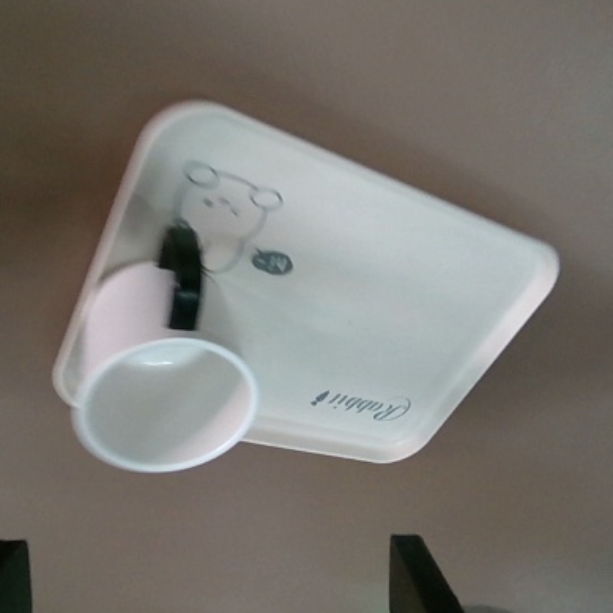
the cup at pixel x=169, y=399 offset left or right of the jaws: left 4.2 cm
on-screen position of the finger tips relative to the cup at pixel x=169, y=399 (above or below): below
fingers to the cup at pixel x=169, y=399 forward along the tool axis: 22.0 cm
